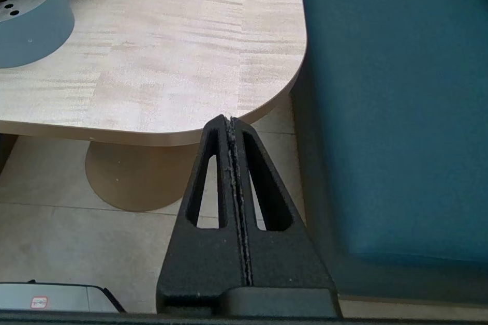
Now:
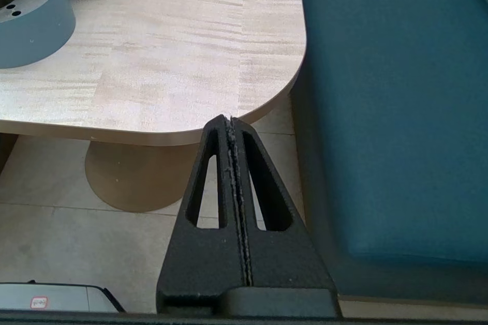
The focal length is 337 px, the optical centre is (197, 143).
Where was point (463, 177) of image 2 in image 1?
[464, 176]
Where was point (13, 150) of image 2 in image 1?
[13, 150]
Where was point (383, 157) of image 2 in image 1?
[384, 156]
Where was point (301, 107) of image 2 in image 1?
[302, 106]
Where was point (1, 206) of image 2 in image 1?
[1, 206]
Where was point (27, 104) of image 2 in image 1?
[26, 104]
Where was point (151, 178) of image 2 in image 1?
[151, 177]
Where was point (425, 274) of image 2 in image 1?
[426, 274]
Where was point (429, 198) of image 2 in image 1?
[430, 198]
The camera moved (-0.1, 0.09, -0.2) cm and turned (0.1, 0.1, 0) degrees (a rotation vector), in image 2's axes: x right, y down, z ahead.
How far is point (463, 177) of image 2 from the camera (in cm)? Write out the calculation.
In image 1: (464, 176)
Lens distortion: small
Corrected for the turn = (464, 176) rotated by (-0.1, -0.1, 0) degrees = (463, 177)
Disparity in x = 463 - 463 = 0 px, too small to triangulate
Depth ≈ 55.7 cm
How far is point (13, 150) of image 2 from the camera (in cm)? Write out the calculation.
In image 1: (13, 150)
Lens distortion: small
Corrected for the turn = (13, 150) rotated by (-0.1, -0.1, 0) degrees = (12, 151)
Disparity in x = 12 - 13 = -1 px, too small to triangulate
Depth ≈ 111.2 cm
